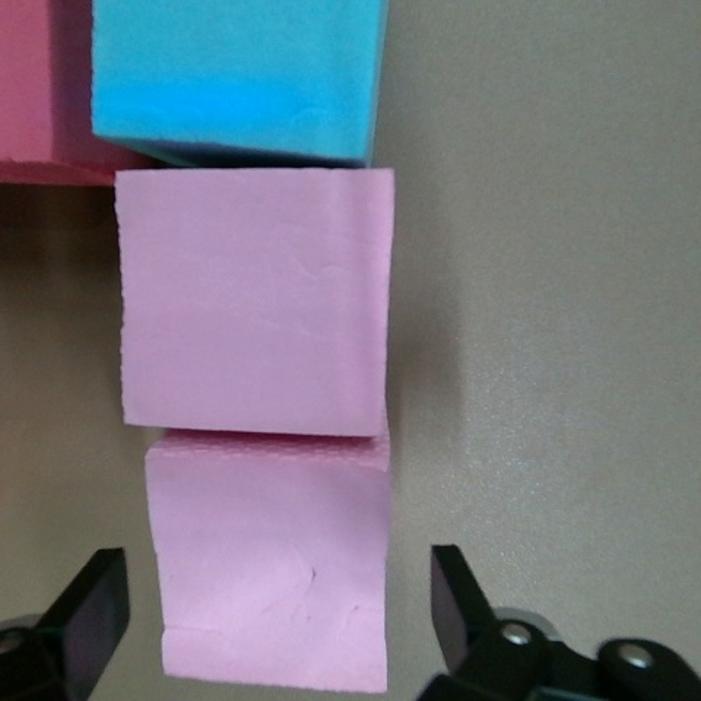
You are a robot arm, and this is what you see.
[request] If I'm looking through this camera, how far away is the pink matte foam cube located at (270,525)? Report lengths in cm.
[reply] ~13.8 cm
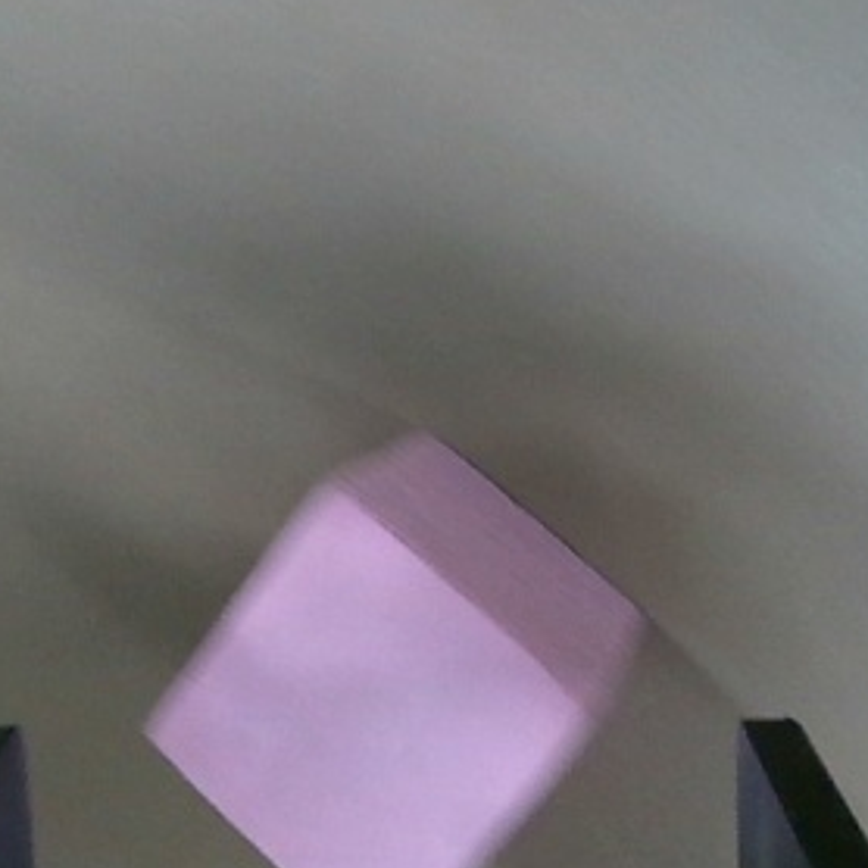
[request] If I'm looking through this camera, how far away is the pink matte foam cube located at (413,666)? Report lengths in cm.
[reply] ~20.1 cm
